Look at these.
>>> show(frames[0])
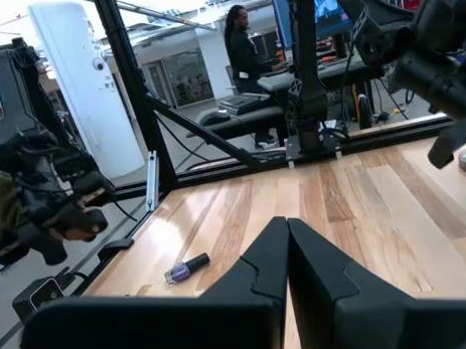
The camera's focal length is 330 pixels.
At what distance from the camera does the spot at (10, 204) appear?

45.0 centimeters

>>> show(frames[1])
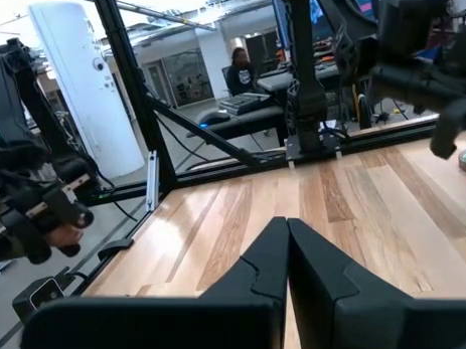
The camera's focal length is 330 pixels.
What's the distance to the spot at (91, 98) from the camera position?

360.0 centimeters

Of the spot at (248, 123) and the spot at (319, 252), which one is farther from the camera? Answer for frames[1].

the spot at (248, 123)

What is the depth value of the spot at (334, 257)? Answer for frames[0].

7.2 centimeters

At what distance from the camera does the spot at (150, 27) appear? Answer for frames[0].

456.4 centimeters

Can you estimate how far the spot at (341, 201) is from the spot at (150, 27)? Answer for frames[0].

472.4 centimeters

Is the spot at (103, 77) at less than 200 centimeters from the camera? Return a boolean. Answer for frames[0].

false

